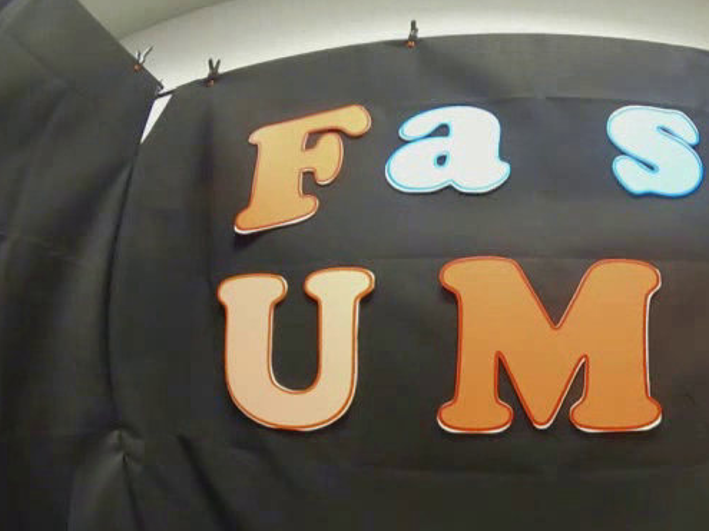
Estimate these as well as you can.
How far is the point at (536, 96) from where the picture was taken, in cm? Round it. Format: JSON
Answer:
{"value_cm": 78}
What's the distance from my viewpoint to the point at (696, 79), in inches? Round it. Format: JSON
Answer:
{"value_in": 27}
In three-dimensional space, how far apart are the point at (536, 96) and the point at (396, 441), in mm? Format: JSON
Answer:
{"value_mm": 751}
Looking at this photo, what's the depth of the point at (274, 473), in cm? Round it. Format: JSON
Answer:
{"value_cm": 73}
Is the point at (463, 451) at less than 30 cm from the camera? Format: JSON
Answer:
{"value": false}
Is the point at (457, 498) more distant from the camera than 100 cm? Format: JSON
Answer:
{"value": false}
